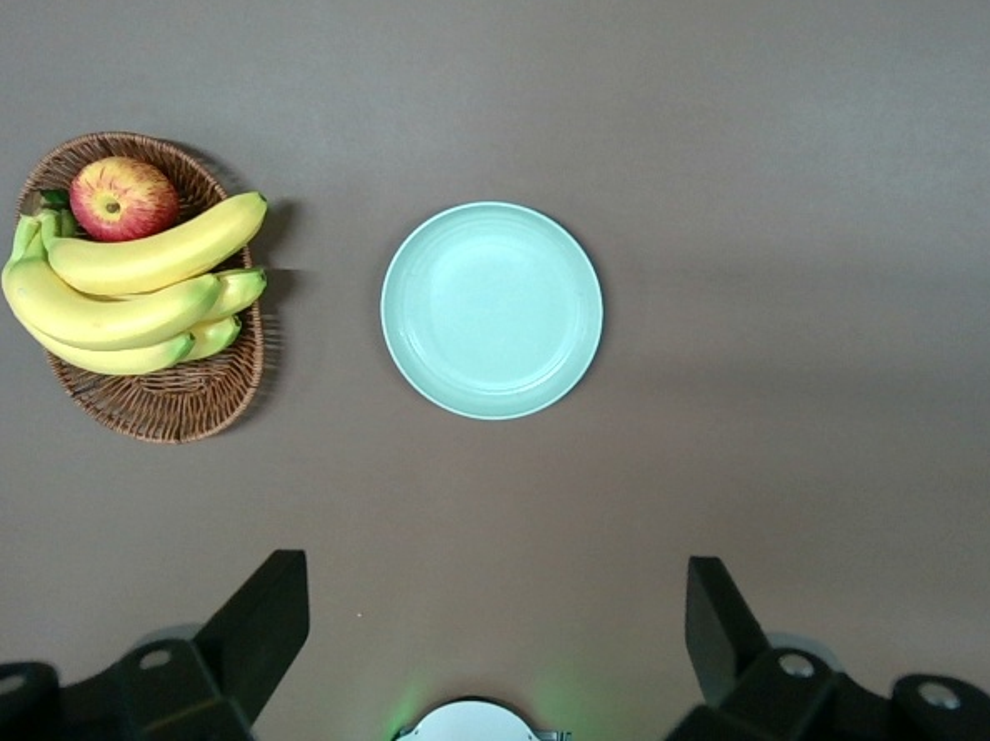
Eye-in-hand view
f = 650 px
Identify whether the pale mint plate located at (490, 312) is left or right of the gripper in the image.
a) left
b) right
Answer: a
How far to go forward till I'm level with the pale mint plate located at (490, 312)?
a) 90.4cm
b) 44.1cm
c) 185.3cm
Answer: b
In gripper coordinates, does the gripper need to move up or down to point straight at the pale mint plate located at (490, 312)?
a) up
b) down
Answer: a
